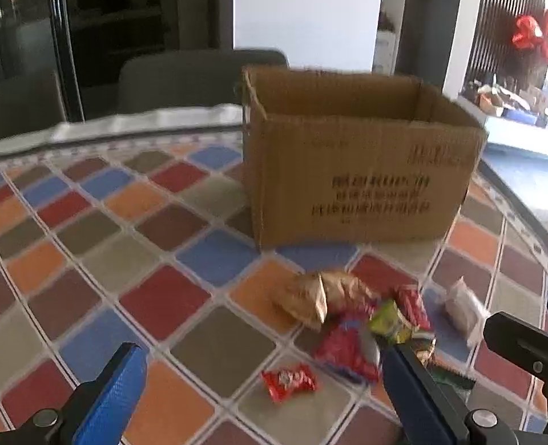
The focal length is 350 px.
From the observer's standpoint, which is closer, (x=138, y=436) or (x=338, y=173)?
(x=138, y=436)

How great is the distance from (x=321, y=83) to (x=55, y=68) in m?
1.46

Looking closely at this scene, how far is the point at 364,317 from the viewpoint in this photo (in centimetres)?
27.9

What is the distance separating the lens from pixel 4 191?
447 mm

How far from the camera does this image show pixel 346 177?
312 mm

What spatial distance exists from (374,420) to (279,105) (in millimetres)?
344

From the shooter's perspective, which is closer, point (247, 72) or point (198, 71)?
point (247, 72)

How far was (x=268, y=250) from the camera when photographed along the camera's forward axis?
363 millimetres

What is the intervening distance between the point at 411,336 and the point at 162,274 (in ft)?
0.79

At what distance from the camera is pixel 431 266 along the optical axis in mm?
356

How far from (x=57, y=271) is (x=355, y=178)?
319mm

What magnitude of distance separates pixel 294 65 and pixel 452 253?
3.972 ft

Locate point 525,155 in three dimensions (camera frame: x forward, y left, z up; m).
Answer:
(2.221, -1.977, 0.576)

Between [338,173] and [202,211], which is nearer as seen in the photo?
[338,173]

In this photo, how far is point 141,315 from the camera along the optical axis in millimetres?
291

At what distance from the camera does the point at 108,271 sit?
33.0cm

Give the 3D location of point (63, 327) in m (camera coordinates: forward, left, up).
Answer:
(0.272, 0.195, -0.094)

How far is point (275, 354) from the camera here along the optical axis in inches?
10.64

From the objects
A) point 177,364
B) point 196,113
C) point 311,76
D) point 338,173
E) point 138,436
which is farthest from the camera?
point 196,113

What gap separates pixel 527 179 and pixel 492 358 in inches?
99.81

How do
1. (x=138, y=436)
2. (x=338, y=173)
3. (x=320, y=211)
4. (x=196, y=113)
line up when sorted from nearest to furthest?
(x=138, y=436) < (x=338, y=173) < (x=320, y=211) < (x=196, y=113)

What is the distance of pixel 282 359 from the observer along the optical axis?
268 millimetres

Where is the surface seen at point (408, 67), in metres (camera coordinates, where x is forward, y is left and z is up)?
(3.218, -1.392, 1.640)
